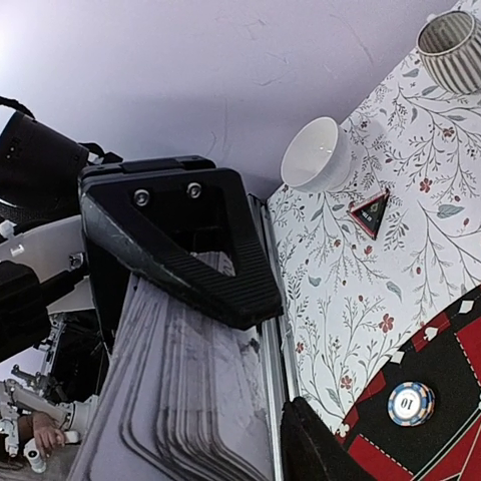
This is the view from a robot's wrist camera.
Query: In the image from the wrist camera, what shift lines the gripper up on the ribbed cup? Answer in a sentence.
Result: Translate 254 millimeters to the right and 156 millimeters up.
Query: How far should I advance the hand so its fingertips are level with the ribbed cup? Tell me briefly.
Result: Still 259 millimeters.
